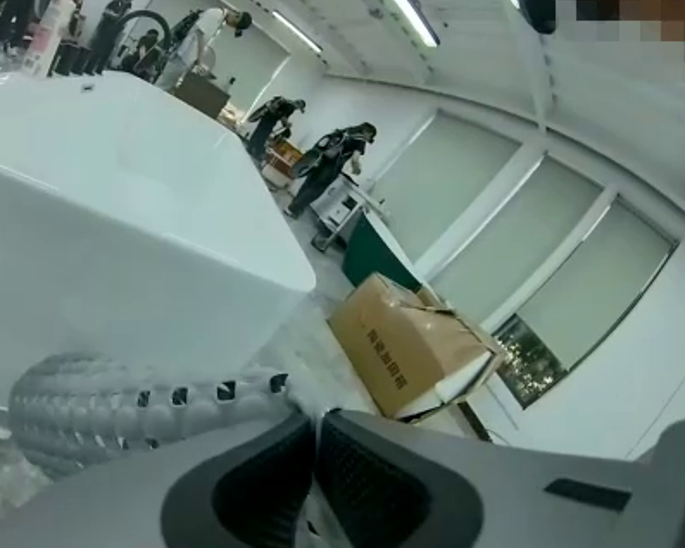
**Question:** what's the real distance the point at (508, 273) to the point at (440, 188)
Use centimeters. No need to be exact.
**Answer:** 138 centimeters

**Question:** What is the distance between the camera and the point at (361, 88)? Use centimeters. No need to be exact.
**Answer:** 472 centimeters

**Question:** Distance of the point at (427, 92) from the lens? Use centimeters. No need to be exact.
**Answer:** 375 centimeters

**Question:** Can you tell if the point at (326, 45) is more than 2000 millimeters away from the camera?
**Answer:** Yes

